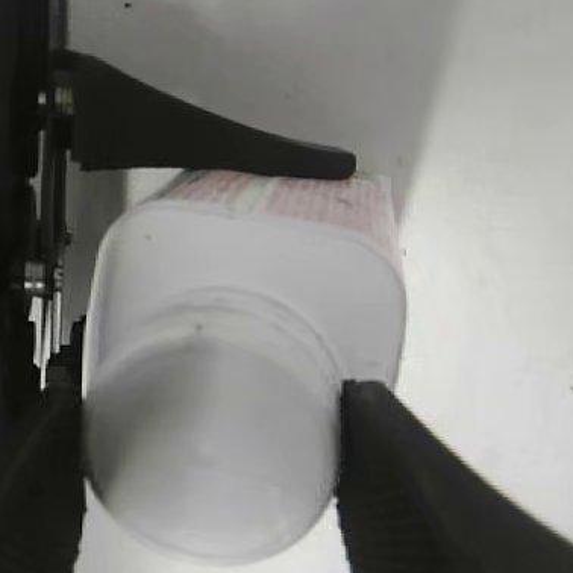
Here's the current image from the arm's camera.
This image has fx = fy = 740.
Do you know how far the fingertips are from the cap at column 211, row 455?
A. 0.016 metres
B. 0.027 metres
A
